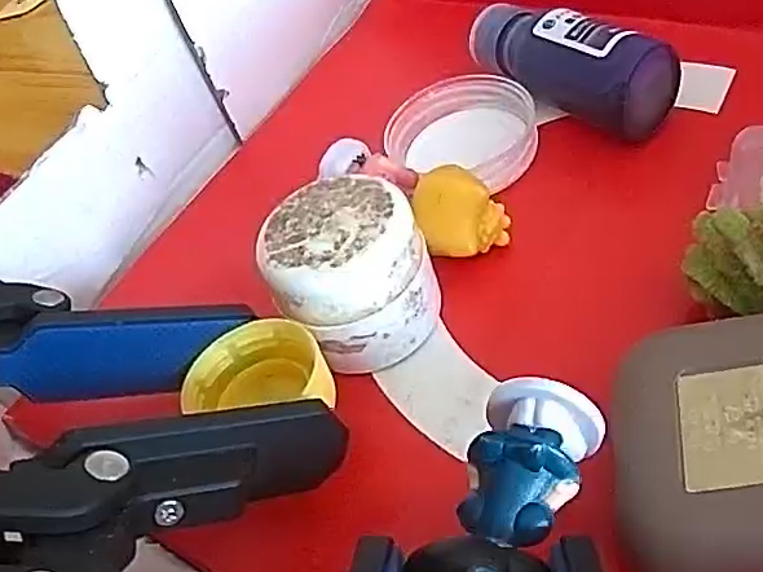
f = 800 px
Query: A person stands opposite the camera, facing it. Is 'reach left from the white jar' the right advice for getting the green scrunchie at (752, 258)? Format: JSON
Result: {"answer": "yes"}
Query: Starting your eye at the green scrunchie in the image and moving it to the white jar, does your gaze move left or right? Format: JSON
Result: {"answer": "left"}
